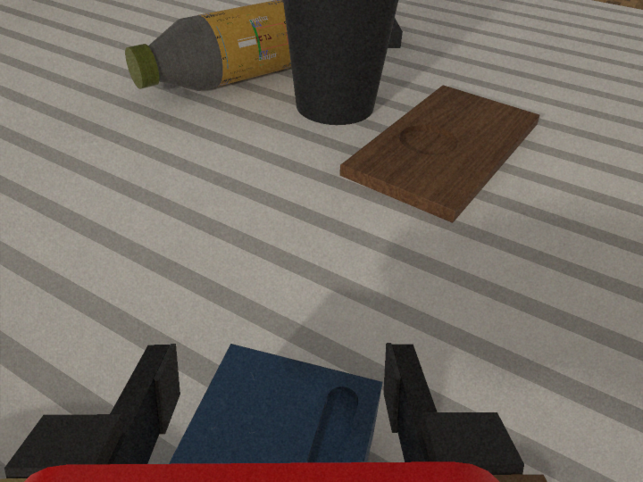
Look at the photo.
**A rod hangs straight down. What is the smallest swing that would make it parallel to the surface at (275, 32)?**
30 deg

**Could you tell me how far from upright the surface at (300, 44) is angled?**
7 deg

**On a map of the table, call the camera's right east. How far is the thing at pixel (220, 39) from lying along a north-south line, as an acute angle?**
53 deg

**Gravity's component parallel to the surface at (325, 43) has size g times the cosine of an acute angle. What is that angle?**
6 deg

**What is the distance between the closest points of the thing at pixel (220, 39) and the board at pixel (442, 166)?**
10.4 centimetres

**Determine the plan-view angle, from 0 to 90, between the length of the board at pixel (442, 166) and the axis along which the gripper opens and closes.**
54 deg

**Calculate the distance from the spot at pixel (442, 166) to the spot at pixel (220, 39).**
19.1 centimetres

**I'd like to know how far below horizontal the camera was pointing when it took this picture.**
41 deg

